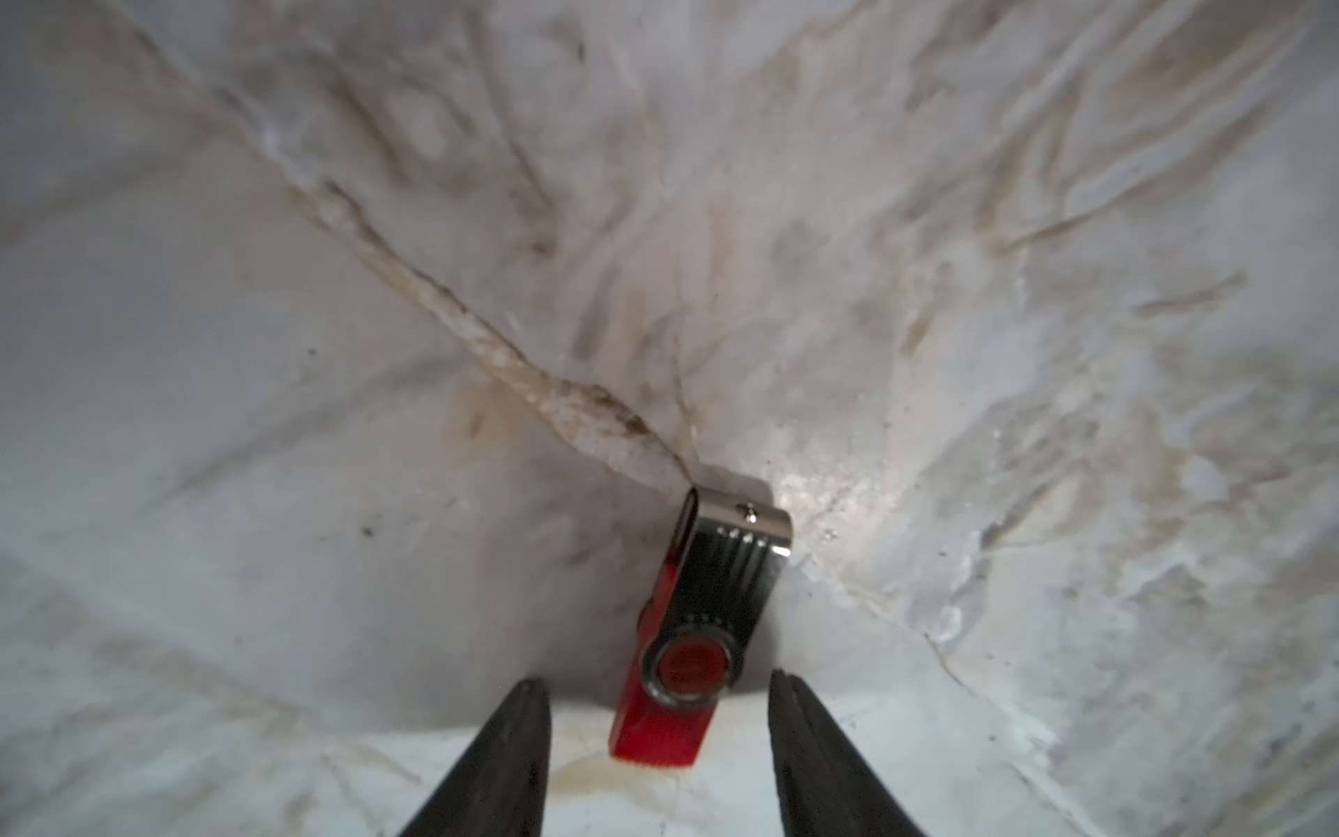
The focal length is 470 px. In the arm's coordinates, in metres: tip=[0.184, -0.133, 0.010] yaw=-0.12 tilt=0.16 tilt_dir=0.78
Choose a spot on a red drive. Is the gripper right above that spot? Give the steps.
Red drive: at (727, 553)
Spot straight below the gripper: (662, 699)
Offset right in the image ≈ 0.011 m
Offset up in the image ≈ 0.035 m
Image right, in the arm's axes = (cos(yaw), sin(yaw)) = (cos(-0.12), sin(-0.12)) = (0.993, -0.120)
Image up, in the arm's axes = (-sin(yaw), cos(yaw)) = (0.120, 0.993)
Move = offset right * image right + offset up * image up = 0.011 * (0.993, -0.120) + 0.035 * (0.120, 0.993) = (0.015, 0.033) m
Target = tip + move = (0.184, -0.133) + (0.015, 0.033) = (0.199, -0.100) m
Length of the move = sqrt(0.015^2 + 0.033^2) = 0.036 m
Lined up (within 0.02 m)? 0.036 >= 0.02, so no
